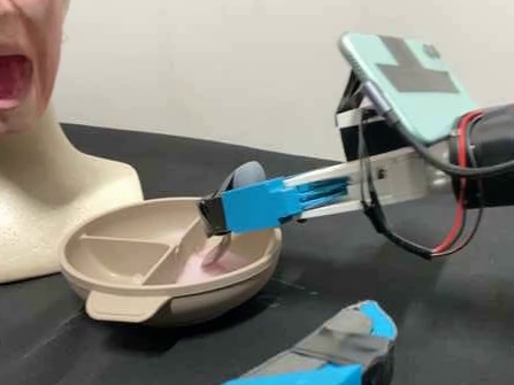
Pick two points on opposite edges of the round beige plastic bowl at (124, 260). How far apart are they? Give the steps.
Actual span: about 16.0 cm
Opposite edges: (60, 261), (277, 261)
Apparent span = 277 - 60 = 217 px
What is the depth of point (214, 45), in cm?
71.9
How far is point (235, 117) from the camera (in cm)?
75.2
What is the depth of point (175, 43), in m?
0.742
